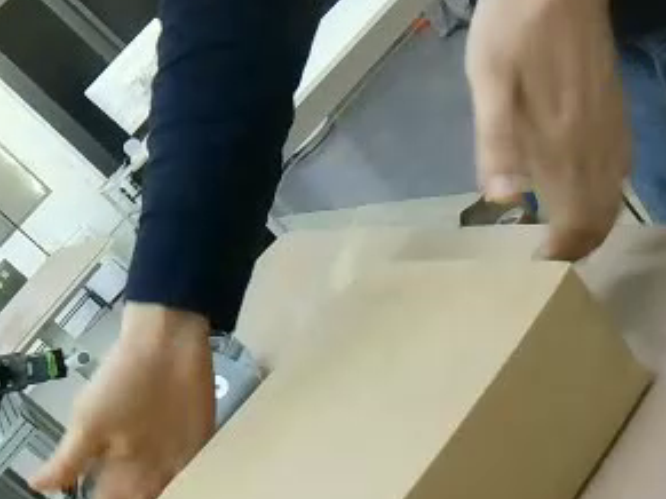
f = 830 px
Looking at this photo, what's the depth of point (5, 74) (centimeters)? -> about 574 centimeters
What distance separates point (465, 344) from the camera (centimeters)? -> about 40 centimeters
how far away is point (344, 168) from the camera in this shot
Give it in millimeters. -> about 4458 millimeters
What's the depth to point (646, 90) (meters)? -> about 0.56 meters
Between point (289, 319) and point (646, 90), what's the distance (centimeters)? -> about 42 centimeters
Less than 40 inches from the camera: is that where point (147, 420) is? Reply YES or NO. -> YES
